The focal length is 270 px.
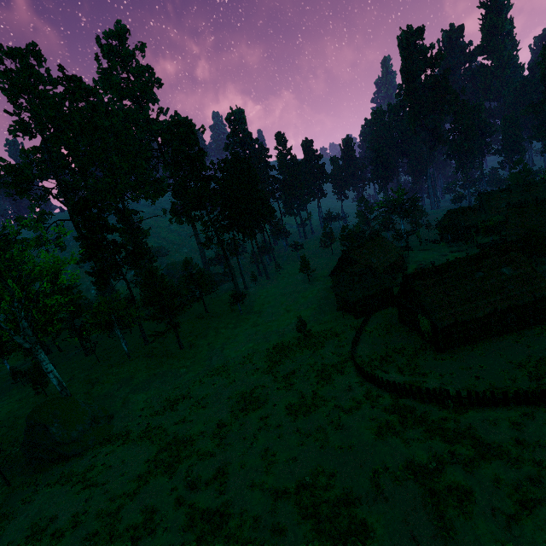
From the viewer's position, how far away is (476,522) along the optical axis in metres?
12.7

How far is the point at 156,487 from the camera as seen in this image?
20.8 m

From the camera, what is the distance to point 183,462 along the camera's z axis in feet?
73.8

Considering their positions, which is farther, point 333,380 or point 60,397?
point 60,397

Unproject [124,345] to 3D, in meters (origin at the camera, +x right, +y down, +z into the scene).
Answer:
(-22.23, 10.83, 41.00)

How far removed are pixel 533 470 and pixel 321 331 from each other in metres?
25.1

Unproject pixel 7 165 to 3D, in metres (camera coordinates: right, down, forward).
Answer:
(-43.11, -17.50, 44.28)

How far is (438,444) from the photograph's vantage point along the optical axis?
54.2 feet

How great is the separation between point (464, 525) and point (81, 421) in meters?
34.1

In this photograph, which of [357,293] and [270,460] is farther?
[357,293]

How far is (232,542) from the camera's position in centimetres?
1579

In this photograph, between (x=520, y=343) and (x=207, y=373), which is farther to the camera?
(x=207, y=373)

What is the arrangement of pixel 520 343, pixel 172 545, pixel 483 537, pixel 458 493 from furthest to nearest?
1. pixel 520 343
2. pixel 172 545
3. pixel 458 493
4. pixel 483 537

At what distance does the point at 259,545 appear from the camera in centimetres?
1534

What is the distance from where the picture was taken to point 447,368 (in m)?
26.3

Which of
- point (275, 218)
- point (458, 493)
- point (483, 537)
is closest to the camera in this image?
point (483, 537)

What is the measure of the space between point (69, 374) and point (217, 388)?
26006 millimetres

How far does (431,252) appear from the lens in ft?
186

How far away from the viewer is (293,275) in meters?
69.0

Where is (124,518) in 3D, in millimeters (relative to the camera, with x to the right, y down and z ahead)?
(-10344, 17141, 19078)

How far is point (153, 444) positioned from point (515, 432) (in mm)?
27981

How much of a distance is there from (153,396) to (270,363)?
15.0 m

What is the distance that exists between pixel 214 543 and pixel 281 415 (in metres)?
10.2
